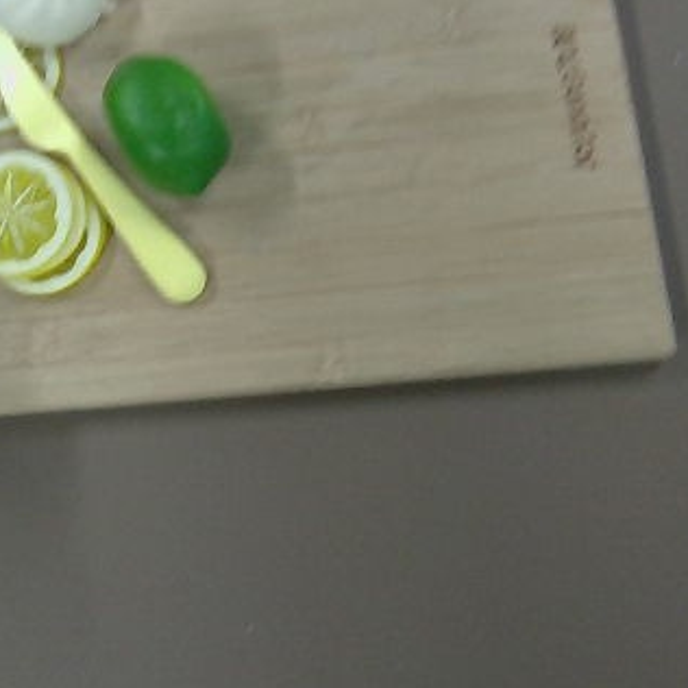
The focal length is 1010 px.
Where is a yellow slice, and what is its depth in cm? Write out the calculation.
Location: (20, 207)
Edge pixels: (19, 151), (19, 275)
Size in pixels = 275 − 151 = 124 px
Physical size ≈ 5.8 cm
Distance from the camera = focal length × physical size / size in pixels = 1010 × 5.8 / 124 = 47.2 cm
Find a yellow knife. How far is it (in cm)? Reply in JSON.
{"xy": [168, 262], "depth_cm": 45.3}
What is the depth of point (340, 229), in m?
0.453
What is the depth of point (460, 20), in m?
0.464
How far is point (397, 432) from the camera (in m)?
0.447
